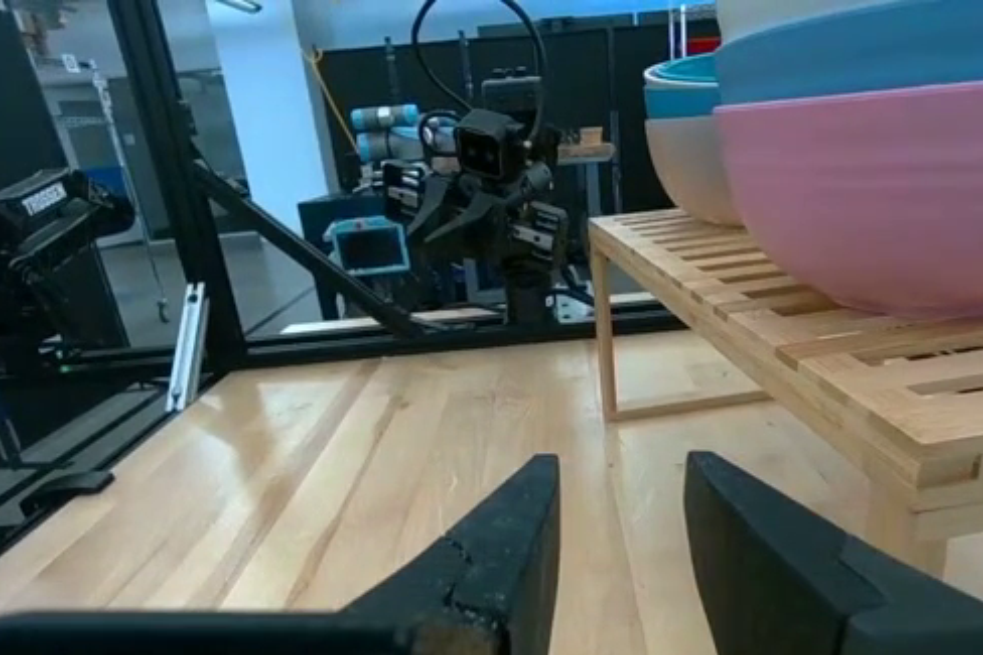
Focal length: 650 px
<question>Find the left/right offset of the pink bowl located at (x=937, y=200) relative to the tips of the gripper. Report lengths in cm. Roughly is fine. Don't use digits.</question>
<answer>right eleven centimetres</answer>
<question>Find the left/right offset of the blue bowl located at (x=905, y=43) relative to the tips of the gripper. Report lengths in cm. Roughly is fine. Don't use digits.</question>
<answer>right eight centimetres</answer>
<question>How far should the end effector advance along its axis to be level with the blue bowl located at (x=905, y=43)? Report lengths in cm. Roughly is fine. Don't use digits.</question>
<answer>ten centimetres</answer>
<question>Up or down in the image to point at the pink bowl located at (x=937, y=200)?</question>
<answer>up</answer>
